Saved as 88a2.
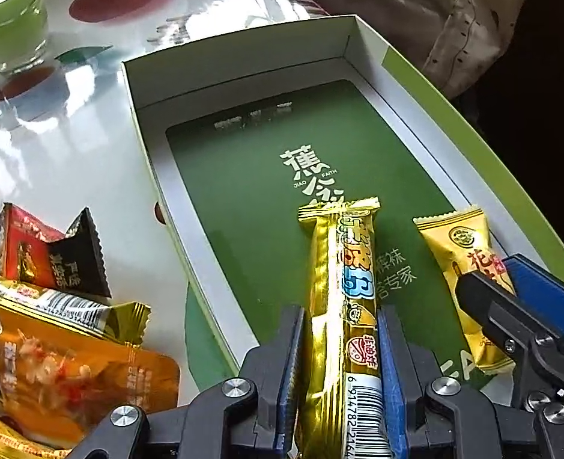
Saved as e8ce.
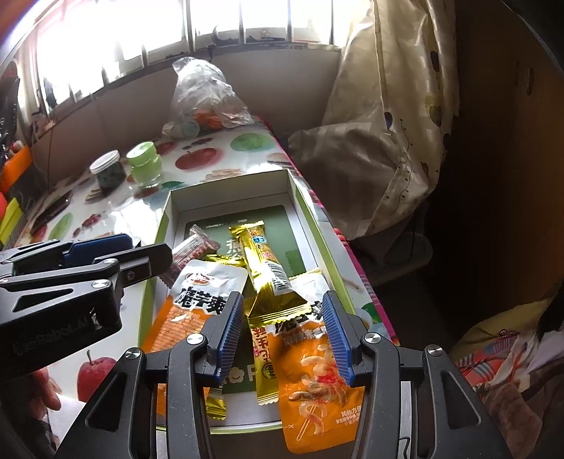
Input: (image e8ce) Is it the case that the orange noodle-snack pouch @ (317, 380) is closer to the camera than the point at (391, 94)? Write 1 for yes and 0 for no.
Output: 1
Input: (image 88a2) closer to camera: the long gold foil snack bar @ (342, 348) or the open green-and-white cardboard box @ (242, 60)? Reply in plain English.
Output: Between the open green-and-white cardboard box @ (242, 60) and the long gold foil snack bar @ (342, 348), the nearer to the camera turns out to be the long gold foil snack bar.
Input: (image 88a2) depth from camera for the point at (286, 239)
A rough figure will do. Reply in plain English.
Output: The range from the camera to the point at (286, 239) is 16 cm.
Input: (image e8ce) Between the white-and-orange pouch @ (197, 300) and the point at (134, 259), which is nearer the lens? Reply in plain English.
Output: In the comparison between the point at (134, 259) and the white-and-orange pouch @ (197, 300), the closer to the camera is the point at (134, 259).
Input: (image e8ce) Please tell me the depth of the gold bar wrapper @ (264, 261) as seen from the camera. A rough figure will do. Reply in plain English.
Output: Looking through the camera, the gold bar wrapper @ (264, 261) is about 15 cm away.
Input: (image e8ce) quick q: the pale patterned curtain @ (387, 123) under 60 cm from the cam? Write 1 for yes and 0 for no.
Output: 1
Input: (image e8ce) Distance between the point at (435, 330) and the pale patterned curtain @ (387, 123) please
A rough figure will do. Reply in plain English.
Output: The estimated distance from the pale patterned curtain @ (387, 123) to the point at (435, 330) is 70 cm.
